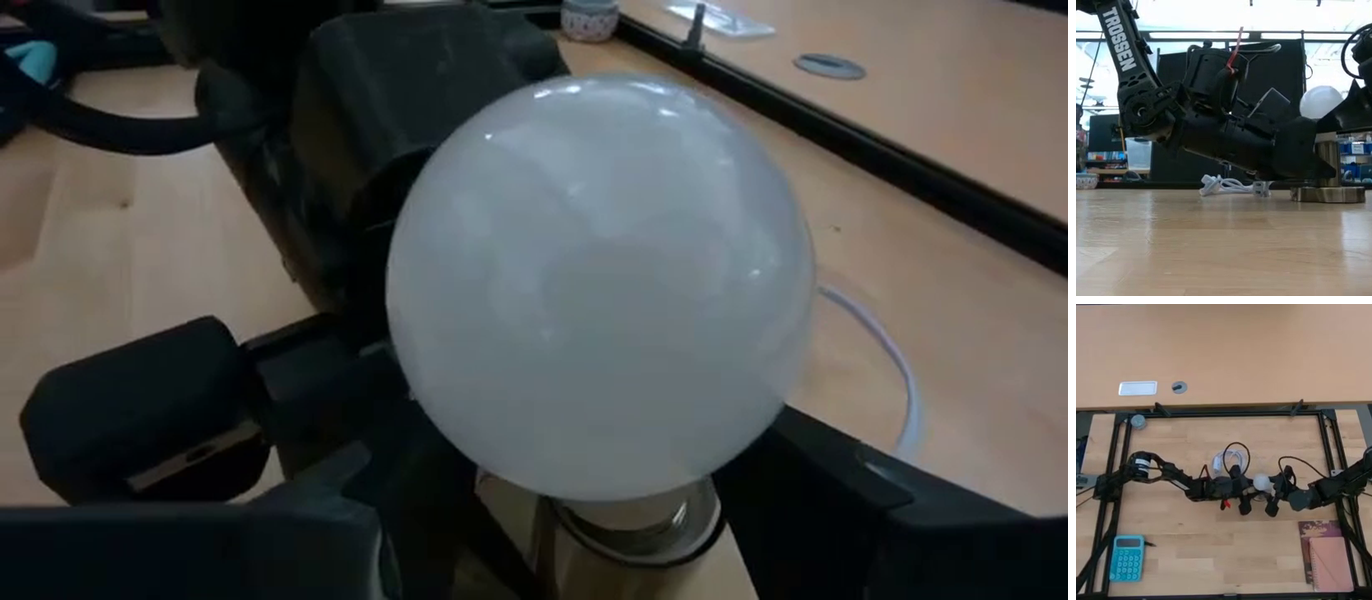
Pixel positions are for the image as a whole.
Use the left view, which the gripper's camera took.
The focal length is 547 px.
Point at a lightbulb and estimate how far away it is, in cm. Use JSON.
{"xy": [601, 284], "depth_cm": 6.6}
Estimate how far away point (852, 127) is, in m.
0.441
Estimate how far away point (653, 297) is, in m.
0.066
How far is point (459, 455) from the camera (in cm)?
8.8
